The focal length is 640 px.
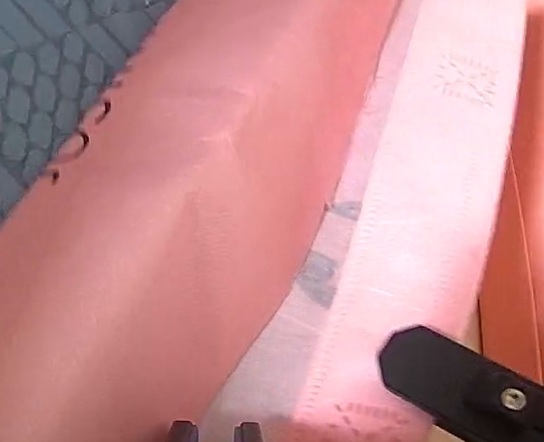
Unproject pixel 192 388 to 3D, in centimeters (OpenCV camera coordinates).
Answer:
(-2.0, 4.3, 15.5)

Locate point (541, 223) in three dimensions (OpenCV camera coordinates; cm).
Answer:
(14.4, -0.2, 31.3)

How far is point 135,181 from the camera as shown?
0.158 m

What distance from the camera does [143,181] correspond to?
0.516 feet

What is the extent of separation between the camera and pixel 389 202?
196 mm

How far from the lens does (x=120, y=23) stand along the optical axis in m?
0.209

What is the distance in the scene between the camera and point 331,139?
206 mm

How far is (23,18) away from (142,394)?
125mm

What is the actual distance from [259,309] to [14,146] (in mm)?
83

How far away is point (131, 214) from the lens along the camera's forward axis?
0.151 meters

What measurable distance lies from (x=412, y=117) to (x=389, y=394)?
0.318 ft

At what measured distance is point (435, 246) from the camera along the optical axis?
7.29 inches

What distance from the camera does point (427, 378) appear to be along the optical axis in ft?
0.513

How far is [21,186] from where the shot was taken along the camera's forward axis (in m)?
0.161

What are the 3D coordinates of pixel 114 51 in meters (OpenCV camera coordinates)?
(-0.052, -0.059, 0.203)

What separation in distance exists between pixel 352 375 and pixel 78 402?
7.6 cm
